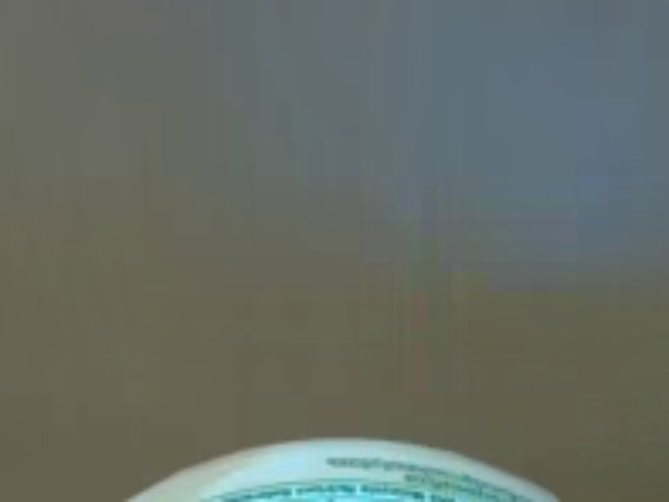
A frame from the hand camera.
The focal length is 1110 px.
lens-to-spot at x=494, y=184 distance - 0.227m
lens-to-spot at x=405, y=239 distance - 0.238m
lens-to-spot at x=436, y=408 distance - 0.267m
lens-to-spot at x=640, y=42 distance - 0.206m
